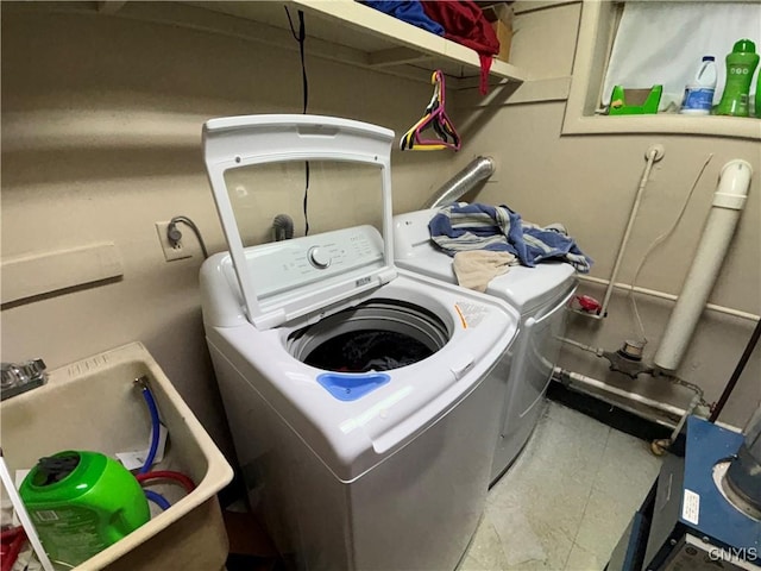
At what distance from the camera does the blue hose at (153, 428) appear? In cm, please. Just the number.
119
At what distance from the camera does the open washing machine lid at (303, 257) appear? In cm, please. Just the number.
129
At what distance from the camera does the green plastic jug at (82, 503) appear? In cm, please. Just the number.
86
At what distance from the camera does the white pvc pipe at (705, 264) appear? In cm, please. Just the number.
168
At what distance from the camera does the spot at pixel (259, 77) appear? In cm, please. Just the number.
143
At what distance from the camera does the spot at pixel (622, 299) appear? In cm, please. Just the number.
201
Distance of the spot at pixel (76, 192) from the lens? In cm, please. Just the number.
114
